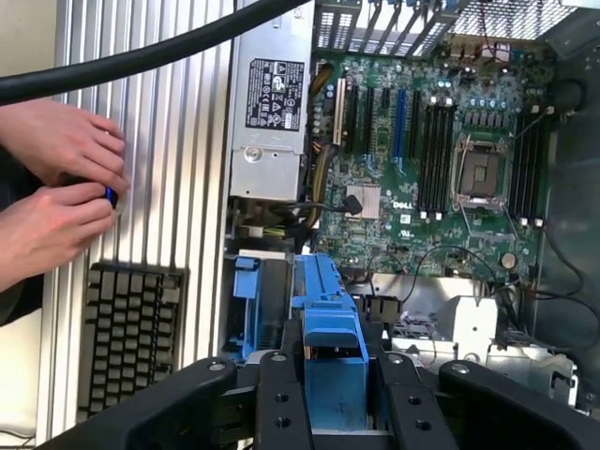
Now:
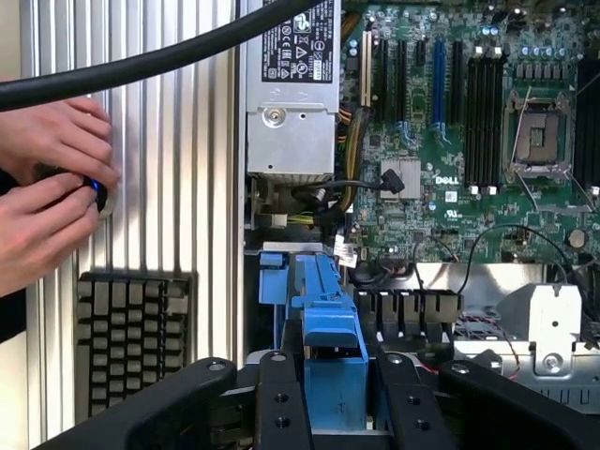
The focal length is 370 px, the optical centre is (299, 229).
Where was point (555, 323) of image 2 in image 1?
[475, 329]
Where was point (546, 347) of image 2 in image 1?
[466, 347]
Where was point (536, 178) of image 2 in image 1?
[476, 208]
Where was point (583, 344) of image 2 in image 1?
[496, 347]
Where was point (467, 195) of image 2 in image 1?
[418, 218]
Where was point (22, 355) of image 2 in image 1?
[36, 329]
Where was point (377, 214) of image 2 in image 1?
[342, 229]
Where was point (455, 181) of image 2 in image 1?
[409, 206]
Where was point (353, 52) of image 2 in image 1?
[330, 95]
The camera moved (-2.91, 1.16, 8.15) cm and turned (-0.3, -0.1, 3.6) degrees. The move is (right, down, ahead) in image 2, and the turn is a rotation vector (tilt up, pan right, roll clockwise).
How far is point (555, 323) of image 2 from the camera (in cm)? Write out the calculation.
Same point in image 1: (475, 329)
Lens distortion: small
With the camera's turn undone = (475, 329) rotated by (0.3, 0.1, -3.6) degrees = (481, 316)
Parallax in x = 481 − 555 = -74 px
Pixels from centre = 481 − 299 = 182 px
Depth = (focal length × move right − pixels from centre × move ahead) ÷ parallax = (370 × (-2.91) − 182 × 8.15) ÷ (-74) = (-1076.7 − 1483.3) ÷ (-74) = -2560 ÷ (-74) = 34.6 cm
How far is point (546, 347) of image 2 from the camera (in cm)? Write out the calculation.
Same point in image 1: (466, 347)
Lens distortion: small
With the camera's turn undone = (466, 347) rotated by (0.3, 0.1, -3.6) degrees = (474, 334)
Parallax in x = 474 − 546 = -72 px
Pixels from centre = 474 − 299 = 175 px
Depth = (focal length × move right − pixels from centre × move ahead) ÷ parallax = (370 × (-2.91) − 175 × 8.15) ÷ (-72) = (-1076.7 − 1426.25) ÷ (-72) = -2502.95 ÷ (-72) = 34.8 cm
